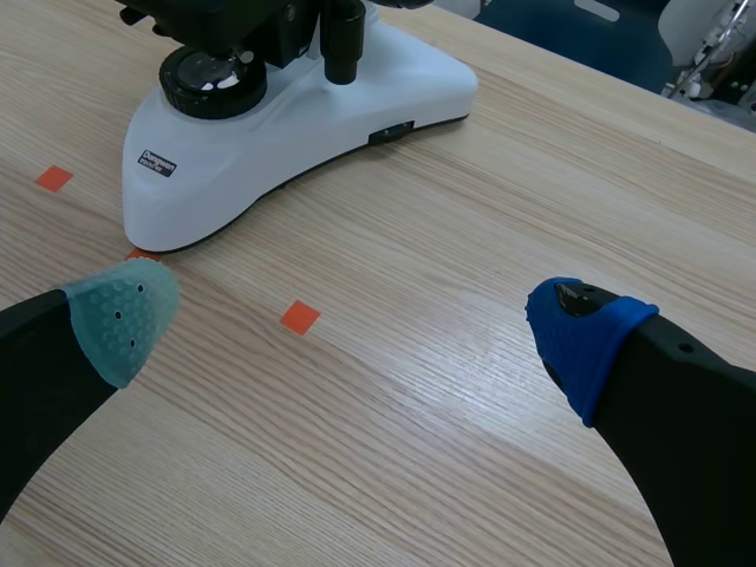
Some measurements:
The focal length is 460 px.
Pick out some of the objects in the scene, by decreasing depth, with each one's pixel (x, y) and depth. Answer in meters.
1. dark blue chair: [631, 49], 0.834 m
2. orange square sticker: [54, 177], 0.335 m
3. orange square sticker: [299, 317], 0.301 m
4. white microscope: [258, 95], 0.283 m

